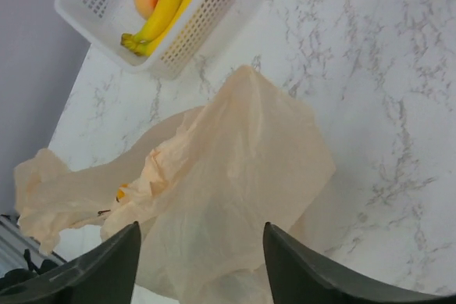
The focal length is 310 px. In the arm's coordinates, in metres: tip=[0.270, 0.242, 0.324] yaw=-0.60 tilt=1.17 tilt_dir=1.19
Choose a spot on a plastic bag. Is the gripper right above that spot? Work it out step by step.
Plastic bag: at (238, 160)
Going straight down, the gripper lands at: (305, 253)
Gap right in the image ≈ 0.001 m
Gap up in the image ≈ 0.053 m
Image right, in the arm's axes = (cos(yaw), sin(yaw)) = (cos(-0.60), sin(-0.60)) = (0.825, -0.565)
Image up, in the arm's axes = (-sin(yaw), cos(yaw)) = (0.565, 0.825)
Move = gap right × image right + gap up × image up = 0.001 × (0.825, -0.565) + 0.053 × (0.565, 0.825) = (0.031, 0.043) m
New position = tip + move = (0.270, 0.242) + (0.031, 0.043) = (0.301, 0.285) m
Distance to move = √(0.031² + 0.043²) = 0.053 m
Lined up (within 0.02 m)? 0.053 ≥ 0.02, so no
